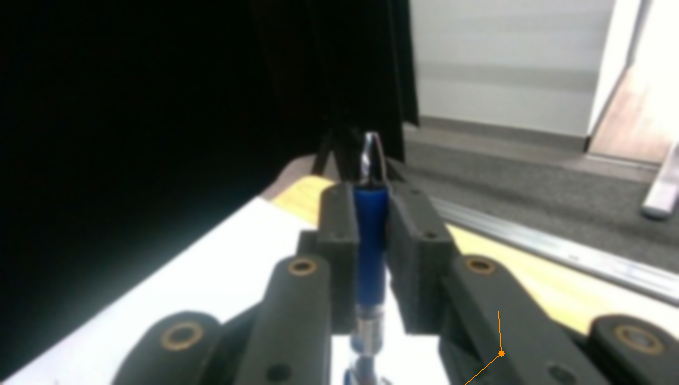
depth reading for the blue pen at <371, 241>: 100 mm
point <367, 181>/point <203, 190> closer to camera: point <367, 181>
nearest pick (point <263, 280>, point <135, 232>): point <263, 280>
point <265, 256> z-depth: 411 mm
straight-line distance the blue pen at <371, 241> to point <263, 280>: 308 mm
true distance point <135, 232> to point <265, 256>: 560 mm
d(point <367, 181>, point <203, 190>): 929 mm
